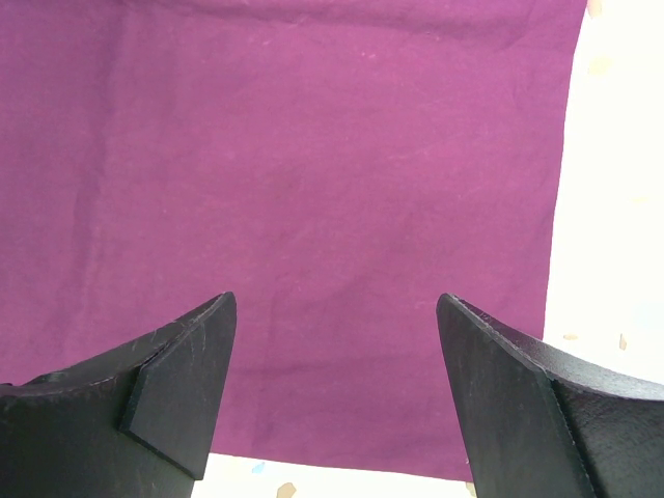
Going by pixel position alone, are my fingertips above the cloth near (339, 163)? no
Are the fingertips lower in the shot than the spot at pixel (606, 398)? no
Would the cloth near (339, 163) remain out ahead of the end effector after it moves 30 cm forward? no
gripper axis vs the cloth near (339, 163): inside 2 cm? no
